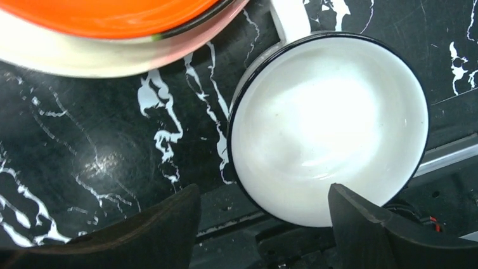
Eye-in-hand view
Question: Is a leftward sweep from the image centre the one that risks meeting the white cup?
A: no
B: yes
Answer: A

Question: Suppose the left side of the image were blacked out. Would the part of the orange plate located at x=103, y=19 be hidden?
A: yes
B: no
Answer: A

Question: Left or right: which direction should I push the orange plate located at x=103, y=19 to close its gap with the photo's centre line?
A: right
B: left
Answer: A

